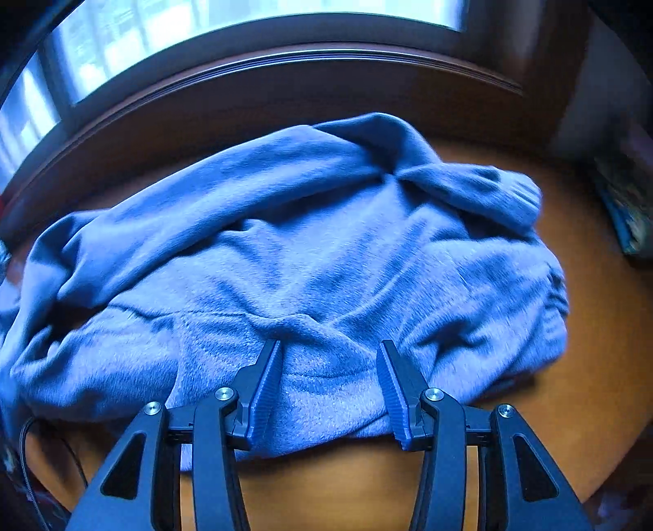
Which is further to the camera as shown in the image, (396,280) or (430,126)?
(430,126)

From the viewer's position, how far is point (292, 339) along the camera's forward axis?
107 millimetres

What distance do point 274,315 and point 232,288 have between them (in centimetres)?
2.5

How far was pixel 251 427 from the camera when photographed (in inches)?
2.40

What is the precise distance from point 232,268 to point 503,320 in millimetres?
142

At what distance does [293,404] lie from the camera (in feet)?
0.317

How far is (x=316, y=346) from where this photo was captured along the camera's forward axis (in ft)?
0.351

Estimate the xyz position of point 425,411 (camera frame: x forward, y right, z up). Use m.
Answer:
(0.068, 0.032, -0.044)

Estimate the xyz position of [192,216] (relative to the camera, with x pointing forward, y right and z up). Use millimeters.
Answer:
(132, -81, 35)

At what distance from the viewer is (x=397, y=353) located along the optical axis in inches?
3.80

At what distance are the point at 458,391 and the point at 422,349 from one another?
27mm

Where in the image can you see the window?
(244,36)

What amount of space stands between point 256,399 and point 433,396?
0.057 m

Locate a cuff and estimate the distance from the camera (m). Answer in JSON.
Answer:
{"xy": [518, 196], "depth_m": 0.120}

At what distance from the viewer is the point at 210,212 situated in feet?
0.436

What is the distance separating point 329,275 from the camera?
122 mm

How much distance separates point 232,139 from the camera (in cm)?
24.8

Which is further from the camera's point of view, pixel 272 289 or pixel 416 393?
pixel 272 289

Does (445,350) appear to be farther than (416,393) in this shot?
Yes
